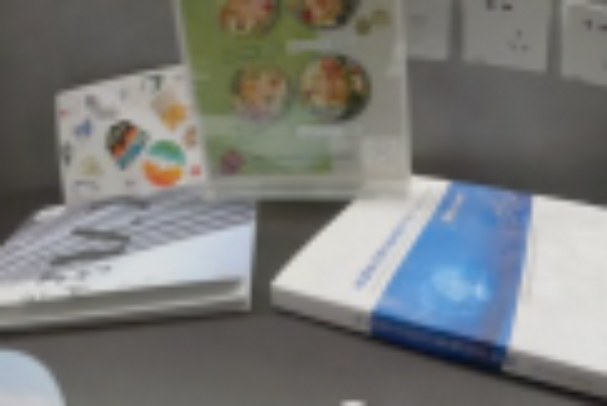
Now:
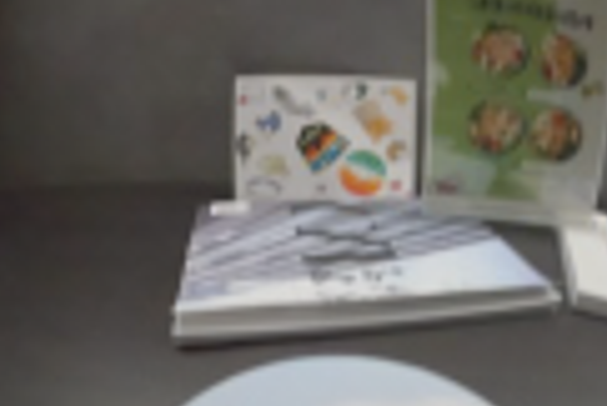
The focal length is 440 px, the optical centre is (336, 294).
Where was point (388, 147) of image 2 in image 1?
[185, 134]
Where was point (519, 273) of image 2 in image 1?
[228, 263]
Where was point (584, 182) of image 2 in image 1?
[385, 141]
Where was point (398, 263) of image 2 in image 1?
[119, 258]
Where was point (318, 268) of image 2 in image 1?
[54, 268]
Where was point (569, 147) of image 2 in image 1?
[355, 100]
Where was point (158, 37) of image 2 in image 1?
[20, 65]
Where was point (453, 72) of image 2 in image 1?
[206, 46]
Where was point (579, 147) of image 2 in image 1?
[368, 98]
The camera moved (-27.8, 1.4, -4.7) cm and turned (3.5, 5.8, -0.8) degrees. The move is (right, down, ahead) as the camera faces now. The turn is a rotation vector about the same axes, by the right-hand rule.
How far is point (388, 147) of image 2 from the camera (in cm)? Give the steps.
Same point in image 1: (185, 134)
Lens distortion: too large to triangulate
Estimated depth ≈ 49.6 cm
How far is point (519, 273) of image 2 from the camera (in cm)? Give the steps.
Same point in image 1: (228, 263)
Lens distortion: too large to triangulate
Estimated depth ≈ 37.0 cm
